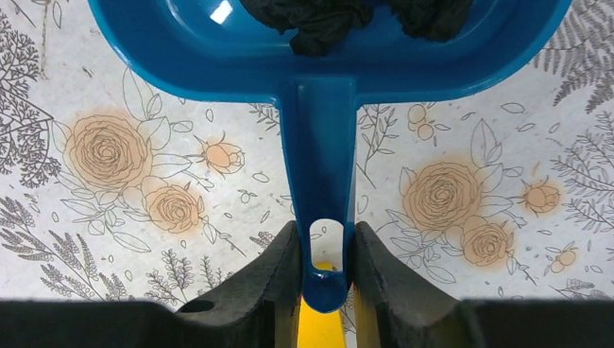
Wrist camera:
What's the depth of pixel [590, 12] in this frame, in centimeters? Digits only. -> 18.7
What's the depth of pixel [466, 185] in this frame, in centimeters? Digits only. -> 21.5
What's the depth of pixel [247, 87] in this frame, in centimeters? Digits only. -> 11.0
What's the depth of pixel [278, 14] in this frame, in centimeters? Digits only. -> 10.6
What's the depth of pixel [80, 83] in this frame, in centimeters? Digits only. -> 19.6
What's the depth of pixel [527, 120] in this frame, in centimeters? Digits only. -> 20.4
